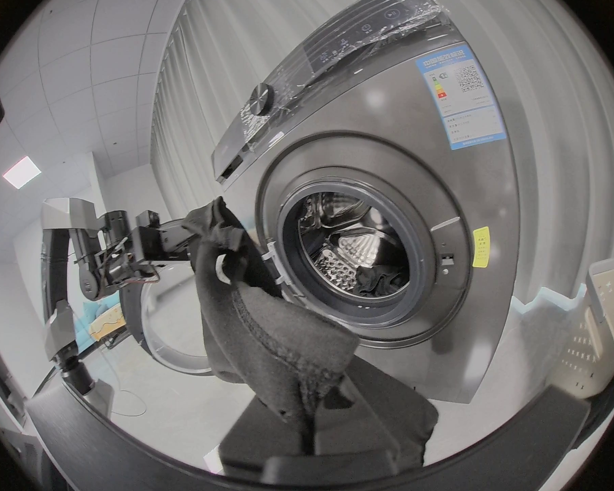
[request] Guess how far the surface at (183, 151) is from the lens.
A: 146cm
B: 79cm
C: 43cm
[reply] A
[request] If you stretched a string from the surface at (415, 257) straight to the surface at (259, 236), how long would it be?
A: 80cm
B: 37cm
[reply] B
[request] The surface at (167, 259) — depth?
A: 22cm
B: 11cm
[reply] A
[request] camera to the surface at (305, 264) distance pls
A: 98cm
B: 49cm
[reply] B
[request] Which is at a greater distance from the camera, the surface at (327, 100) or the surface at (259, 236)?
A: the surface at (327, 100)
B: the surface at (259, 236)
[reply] B
